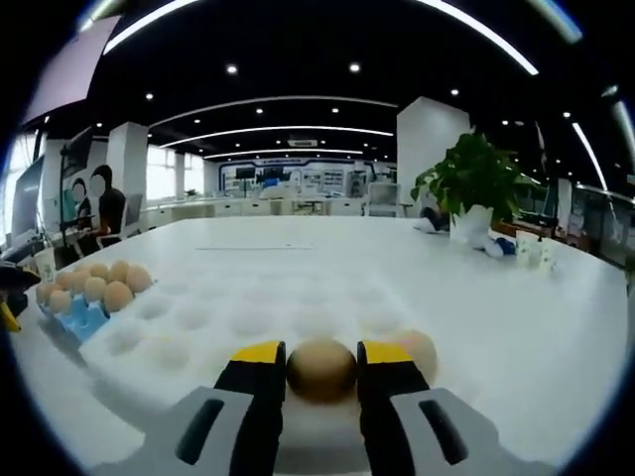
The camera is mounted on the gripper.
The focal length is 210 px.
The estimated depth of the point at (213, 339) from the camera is 5 inches.
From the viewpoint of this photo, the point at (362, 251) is 18 inches away.
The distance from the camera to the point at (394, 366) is 3 inches.
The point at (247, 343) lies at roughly 5 inches from the camera.
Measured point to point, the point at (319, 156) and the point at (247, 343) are 234 inches apart.
